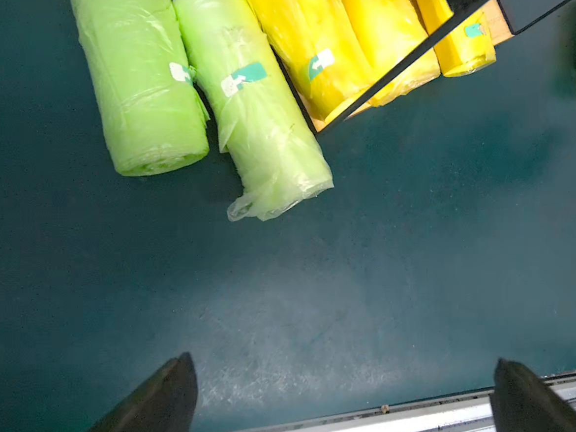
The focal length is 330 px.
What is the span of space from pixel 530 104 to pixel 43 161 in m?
0.44

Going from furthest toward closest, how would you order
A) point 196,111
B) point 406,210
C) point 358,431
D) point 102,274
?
1. point 406,210
2. point 358,431
3. point 102,274
4. point 196,111

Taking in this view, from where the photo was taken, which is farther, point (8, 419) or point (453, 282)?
point (453, 282)

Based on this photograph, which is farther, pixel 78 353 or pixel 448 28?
pixel 78 353

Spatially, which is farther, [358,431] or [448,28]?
[358,431]

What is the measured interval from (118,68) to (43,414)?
0.587ft

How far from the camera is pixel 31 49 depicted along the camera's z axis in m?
0.22

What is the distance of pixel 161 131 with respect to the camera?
0.621ft

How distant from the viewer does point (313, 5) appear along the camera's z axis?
20.1cm

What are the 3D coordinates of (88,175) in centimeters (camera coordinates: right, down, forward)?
(-11.8, -2.4, 22.5)

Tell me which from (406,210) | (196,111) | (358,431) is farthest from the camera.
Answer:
(406,210)

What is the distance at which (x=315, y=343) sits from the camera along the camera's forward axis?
9.86 inches

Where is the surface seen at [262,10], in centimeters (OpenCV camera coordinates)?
(-1.5, -12.7, 21.6)

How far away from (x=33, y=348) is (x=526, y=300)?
1.276ft

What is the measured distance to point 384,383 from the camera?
26.1 centimetres

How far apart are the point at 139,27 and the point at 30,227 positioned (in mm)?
122

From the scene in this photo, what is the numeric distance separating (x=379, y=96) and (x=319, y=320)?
163mm

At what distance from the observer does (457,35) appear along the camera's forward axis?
0.25 meters

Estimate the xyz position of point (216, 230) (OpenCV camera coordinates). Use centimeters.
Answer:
(-4.6, 0.8, 24.0)

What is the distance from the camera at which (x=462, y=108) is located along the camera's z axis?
0.30 m

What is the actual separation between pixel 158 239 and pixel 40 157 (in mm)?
77

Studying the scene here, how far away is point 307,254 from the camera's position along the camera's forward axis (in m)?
0.25

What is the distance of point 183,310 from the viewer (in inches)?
9.12
